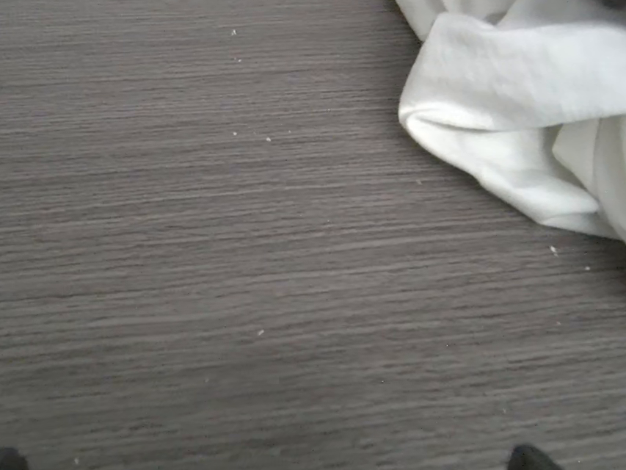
Prompt: I want to know how far the point at (374, 431) is from the camera. Answer in mm.
Response: 159 millimetres

Prompt: Work out how far the point at (370, 388) is from the point at (368, 159). Answer in mm.
Response: 92 millimetres

Prompt: Looking at this photo, is the point at (12, 52) or the point at (593, 333) farther from where the picture was taken?
Response: the point at (12, 52)

